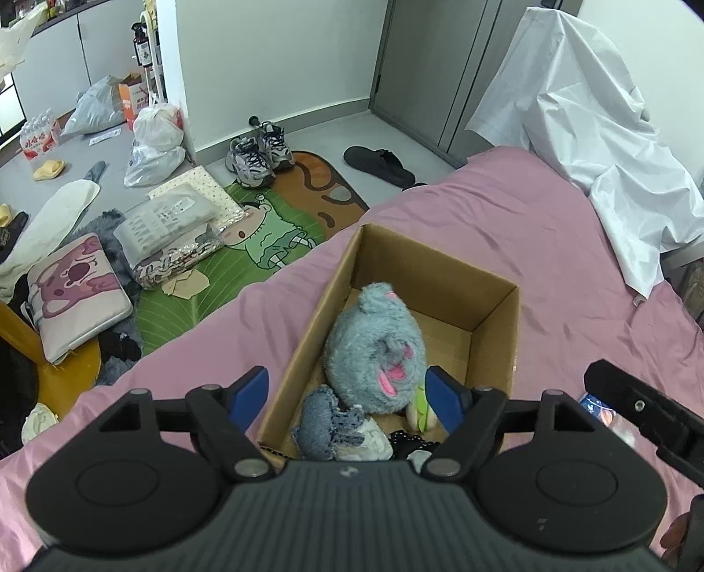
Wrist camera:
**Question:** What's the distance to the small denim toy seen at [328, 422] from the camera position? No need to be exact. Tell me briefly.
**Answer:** It's about 0.24 m away.

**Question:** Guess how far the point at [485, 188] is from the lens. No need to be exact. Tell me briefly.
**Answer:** The depth is 0.48 m.

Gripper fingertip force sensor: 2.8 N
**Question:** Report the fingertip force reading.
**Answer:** The fingertip force reading is 2.8 N.

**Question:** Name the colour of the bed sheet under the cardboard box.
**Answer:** Dusty pink

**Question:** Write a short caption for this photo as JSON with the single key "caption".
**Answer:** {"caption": "A two-fingered gripper held over an open box of soft items on a bed in a cluttered room"}

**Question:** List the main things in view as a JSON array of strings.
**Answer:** ["gripper", "cardboard box", "fluffy plush item", "bed sheet", "white sheet", "sneakers", "black slipper", "green and brown mat", "plastic bags", "grey door"]

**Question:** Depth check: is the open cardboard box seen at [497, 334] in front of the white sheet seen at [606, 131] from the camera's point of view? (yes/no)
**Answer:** yes

